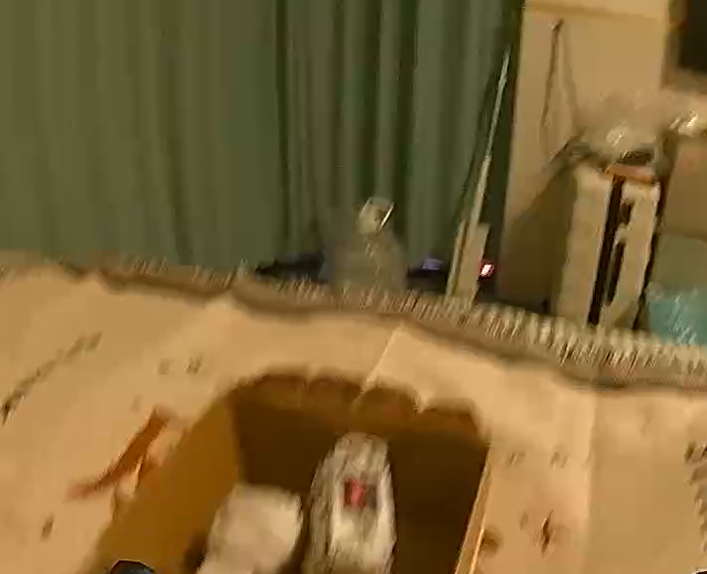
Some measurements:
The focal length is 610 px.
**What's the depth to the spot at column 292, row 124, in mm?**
Close to 2374 mm.

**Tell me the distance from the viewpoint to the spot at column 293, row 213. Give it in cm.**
Around 252.7 cm.

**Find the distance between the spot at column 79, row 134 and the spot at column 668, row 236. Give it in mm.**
Straight line: 1673 mm.

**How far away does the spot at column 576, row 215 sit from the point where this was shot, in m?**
That's 1.749 m.

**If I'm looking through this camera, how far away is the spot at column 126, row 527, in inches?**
Its depth is about 14.0 in.

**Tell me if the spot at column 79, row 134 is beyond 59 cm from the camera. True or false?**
True

